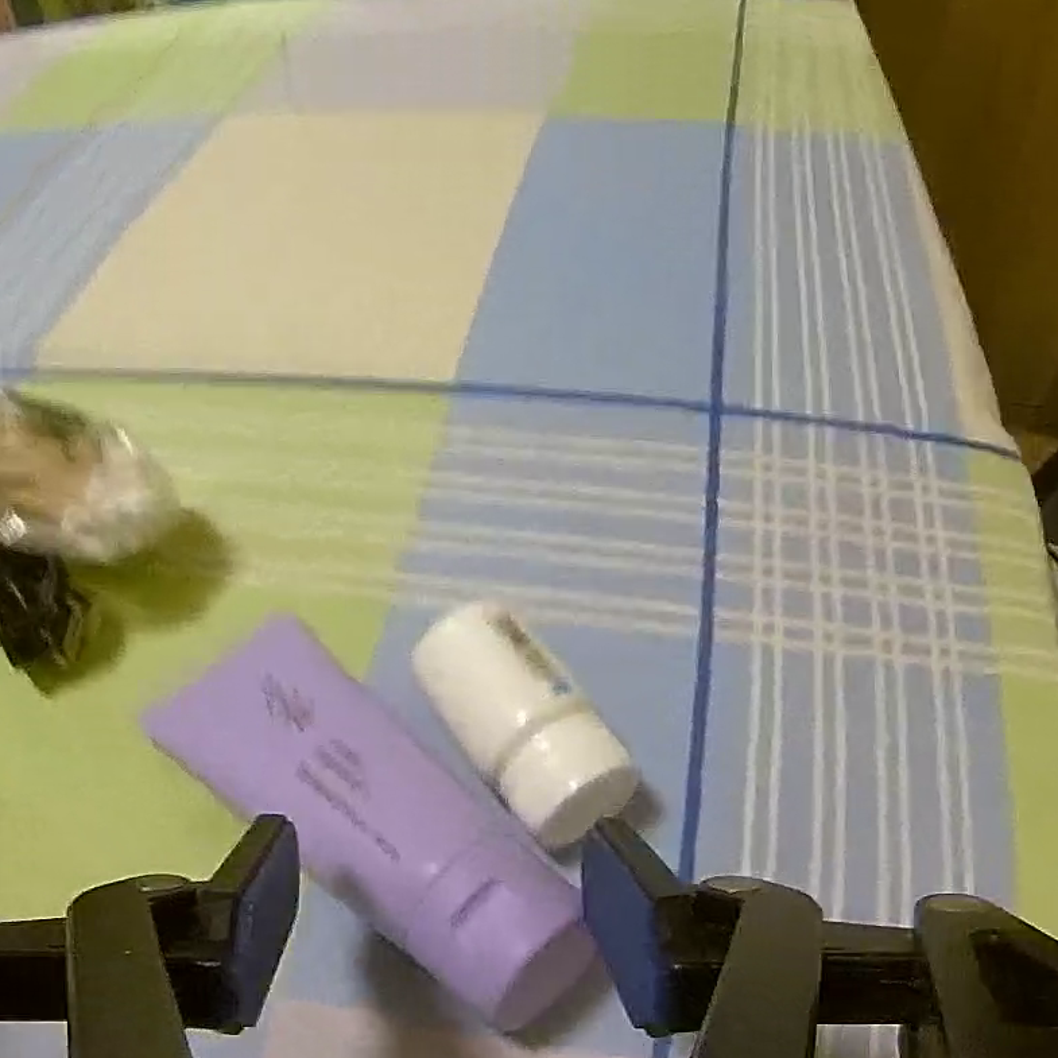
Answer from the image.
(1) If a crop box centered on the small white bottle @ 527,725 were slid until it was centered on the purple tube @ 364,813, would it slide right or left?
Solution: left
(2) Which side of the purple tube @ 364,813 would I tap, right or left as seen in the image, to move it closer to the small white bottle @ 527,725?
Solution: left
